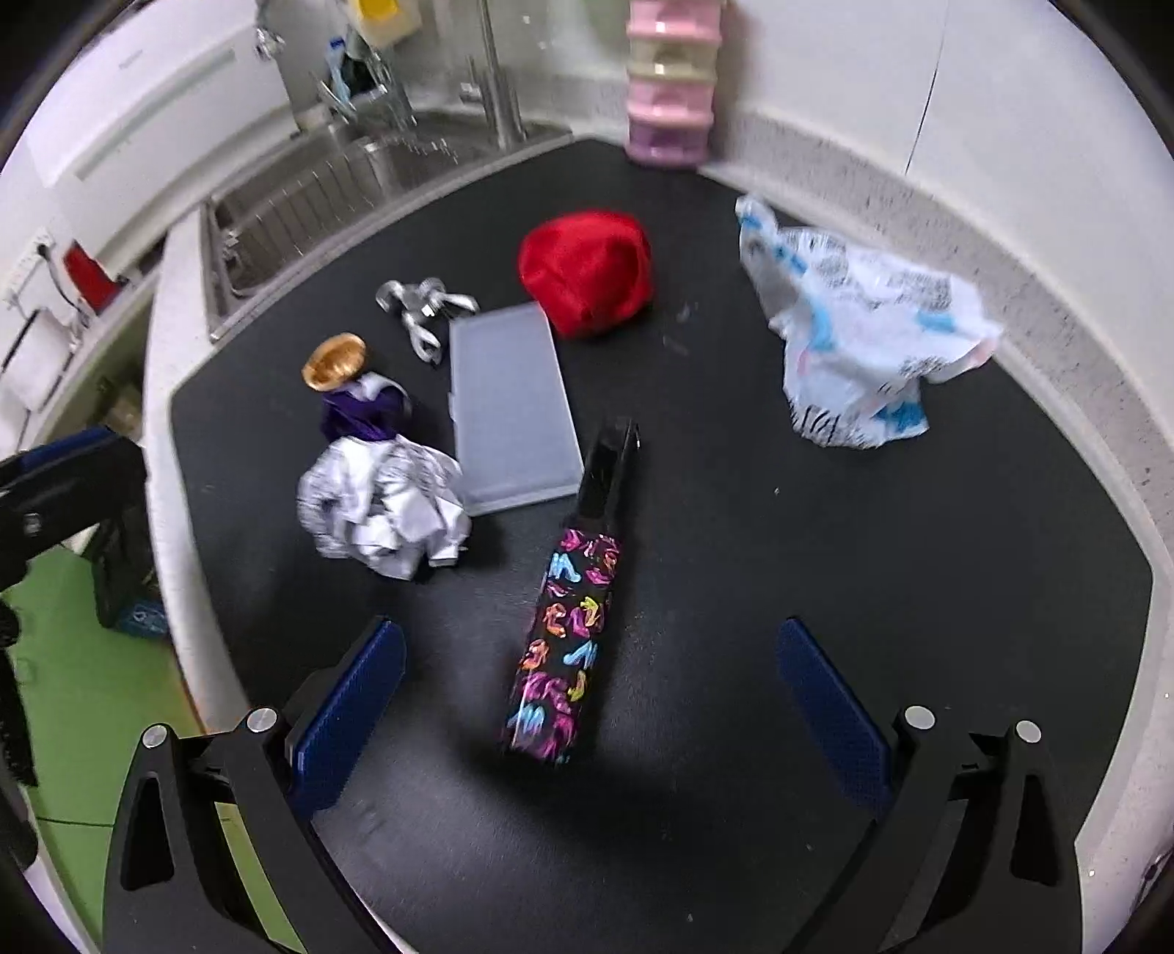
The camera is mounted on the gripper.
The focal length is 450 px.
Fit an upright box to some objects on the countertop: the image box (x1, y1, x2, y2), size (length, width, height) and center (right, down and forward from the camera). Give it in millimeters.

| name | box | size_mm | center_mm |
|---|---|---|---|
| black patterned lighter | [504, 419, 639, 763] | [128, 22, 24] | [-1, 32, 153] |
| crumpled white paper | [297, 437, 471, 580] | [60, 42, 45] | [-73, 14, 155] |

